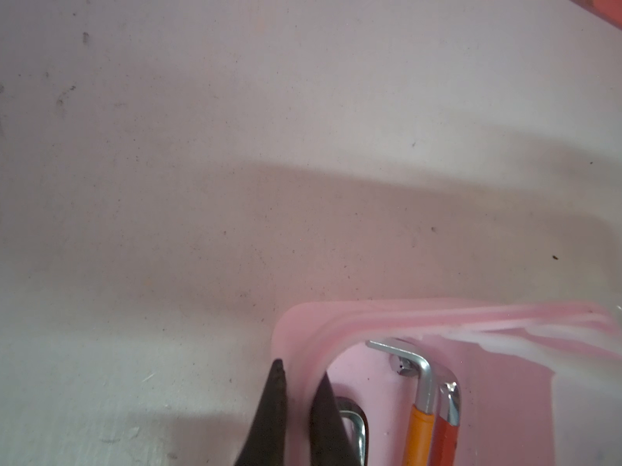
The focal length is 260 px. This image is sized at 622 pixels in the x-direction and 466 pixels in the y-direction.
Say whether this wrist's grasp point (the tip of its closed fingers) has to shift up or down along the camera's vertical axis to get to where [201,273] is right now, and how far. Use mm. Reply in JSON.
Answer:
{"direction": "up", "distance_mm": 30}

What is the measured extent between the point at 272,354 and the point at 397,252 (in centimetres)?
9.7

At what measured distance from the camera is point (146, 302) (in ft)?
0.400

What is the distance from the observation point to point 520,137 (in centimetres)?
22.0

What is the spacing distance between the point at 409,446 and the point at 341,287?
3.82 inches

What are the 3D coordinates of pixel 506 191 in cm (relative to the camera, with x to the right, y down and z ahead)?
(14.7, -3.0, 21.0)

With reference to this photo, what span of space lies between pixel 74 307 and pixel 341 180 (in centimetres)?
15.0

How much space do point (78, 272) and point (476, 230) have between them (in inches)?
9.49

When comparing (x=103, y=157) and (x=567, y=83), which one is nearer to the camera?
(x=103, y=157)

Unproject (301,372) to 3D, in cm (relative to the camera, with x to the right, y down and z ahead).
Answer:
(-0.3, 4.1, 8.3)

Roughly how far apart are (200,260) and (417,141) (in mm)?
158

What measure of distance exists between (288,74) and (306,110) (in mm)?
22

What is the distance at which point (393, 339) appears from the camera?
0.518 ft

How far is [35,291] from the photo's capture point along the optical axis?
0.107 meters

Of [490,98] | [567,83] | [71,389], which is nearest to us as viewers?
[71,389]

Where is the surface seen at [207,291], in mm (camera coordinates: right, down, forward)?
(-55, 28, 132)

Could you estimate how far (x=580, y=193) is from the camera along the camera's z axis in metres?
0.241

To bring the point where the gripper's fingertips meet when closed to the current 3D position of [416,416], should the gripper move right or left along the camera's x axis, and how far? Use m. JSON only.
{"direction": "right", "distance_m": 0.070}

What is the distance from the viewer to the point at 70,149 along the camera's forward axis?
114 millimetres

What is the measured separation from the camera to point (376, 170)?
0.171 meters

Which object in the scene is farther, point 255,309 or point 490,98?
point 490,98

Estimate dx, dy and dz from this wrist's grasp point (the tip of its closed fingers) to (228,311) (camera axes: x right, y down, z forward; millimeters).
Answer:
(-36, -11, 41)

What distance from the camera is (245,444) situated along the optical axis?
0.060 m

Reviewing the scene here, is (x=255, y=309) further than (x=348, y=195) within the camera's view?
No

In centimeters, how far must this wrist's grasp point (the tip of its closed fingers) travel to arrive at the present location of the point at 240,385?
5.7

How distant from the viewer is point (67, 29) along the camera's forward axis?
116 millimetres

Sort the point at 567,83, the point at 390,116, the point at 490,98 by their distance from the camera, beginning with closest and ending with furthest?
the point at 390,116 < the point at 490,98 < the point at 567,83
